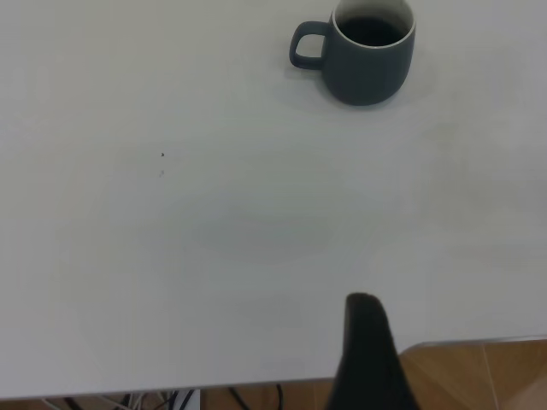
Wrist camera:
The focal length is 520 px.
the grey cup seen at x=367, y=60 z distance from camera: 20.6 inches
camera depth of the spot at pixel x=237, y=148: 22.3 inches
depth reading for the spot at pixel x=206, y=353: 18.5 inches
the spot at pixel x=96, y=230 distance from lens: 20.8 inches
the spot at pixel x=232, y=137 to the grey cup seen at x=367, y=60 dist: 6.4 inches
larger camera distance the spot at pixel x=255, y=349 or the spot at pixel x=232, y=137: the spot at pixel x=232, y=137
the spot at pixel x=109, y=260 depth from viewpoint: 20.2 inches
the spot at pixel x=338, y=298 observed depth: 19.2 inches
